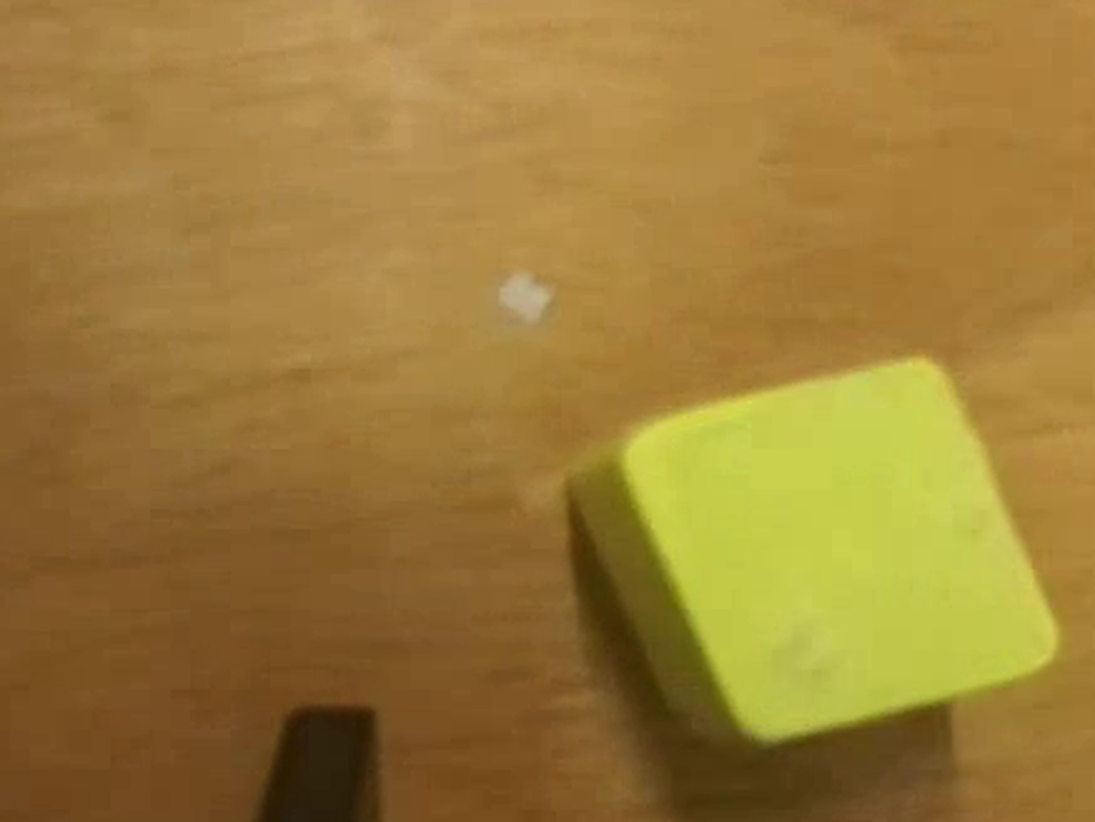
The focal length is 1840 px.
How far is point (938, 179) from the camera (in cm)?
21.6
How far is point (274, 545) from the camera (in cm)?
20.6
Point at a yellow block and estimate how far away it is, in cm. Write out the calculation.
Pixel: (838, 557)
Endpoints: (756, 391), (862, 725)
Apparent span = √((862 - 756)² + (725 - 391)²) = 350 px
True span ≈ 3.6 cm
Depth = focal length × true span / apparent span = 1840 × 3.6 / 350 = 18.9 cm
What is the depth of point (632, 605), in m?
0.20
